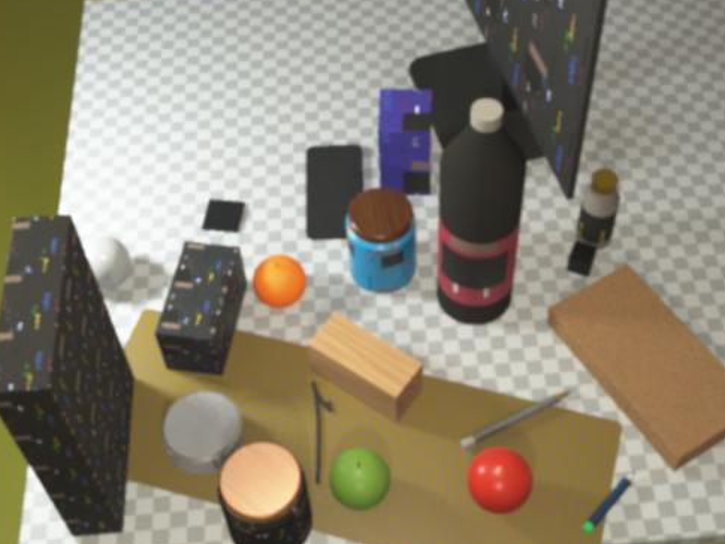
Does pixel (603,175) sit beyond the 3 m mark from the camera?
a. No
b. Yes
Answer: a. No
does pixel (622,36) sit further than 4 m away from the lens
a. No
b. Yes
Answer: a. No
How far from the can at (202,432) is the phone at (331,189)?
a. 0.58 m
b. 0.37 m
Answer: b. 0.37 m
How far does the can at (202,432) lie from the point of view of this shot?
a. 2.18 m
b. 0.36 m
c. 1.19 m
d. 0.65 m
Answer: c. 1.19 m
